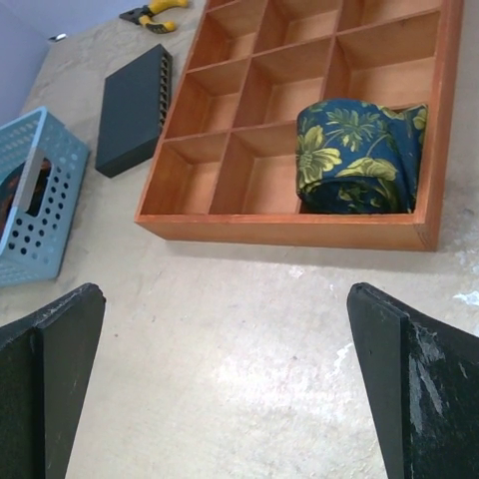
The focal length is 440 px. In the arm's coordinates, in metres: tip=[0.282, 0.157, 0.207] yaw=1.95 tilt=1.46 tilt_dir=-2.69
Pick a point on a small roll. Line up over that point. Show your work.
Small roll: pixel (360, 140)
Spot straight below the gripper: (385, 392)
Offset right in the image ~ 0.036 m (as if seen from straight overhead; perspective puts the point's pixel left of the landing spot)
Offset up in the image ~ 0.129 m
Image right, in the arm's axes = (cos(yaw), sin(yaw)) = (cos(1.95), sin(1.95)) = (-0.370, 0.929)
Image up, in the arm's axes = (-sin(yaw), cos(yaw)) = (-0.929, -0.370)
Move = offset right * image right + offset up * image up = 0.036 * (-0.370, 0.929) + 0.129 * (-0.929, -0.370) = (-0.133, -0.014) m
Target = tip + move = (0.282, 0.157) + (-0.133, -0.014) = (0.149, 0.143) m
Distance to move = sqrt((-0.133)**2 + (-0.014)**2) = 0.134 m
Lined up already (within 0.02 m)? 0.134 >= 0.02, so no
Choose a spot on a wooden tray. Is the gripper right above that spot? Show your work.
Wooden tray: pixel (284, 54)
Spot straight below the gripper: (385, 392)
Offset right in the image ~ -0.019 m
Offset up in the image ~ 0.290 m
Image right, in the arm's axes = (cos(yaw), sin(yaw)) = (cos(1.95), sin(1.95)) = (-0.370, 0.929)
Image up, in the arm's axes = (-sin(yaw), cos(yaw)) = (-0.929, -0.370)
Move = offset right * image right + offset up * image up = -0.019 * (-0.370, 0.929) + 0.290 * (-0.929, -0.370) = (-0.262, -0.125) m
Target = tip + move = (0.282, 0.157) + (-0.262, -0.125) = (0.020, 0.032) m
Distance to move = sqrt((-0.262)**2 + (-0.125)**2) = 0.290 m
Lined up (within 0.02 m)? 0.290 >= 0.02, so no
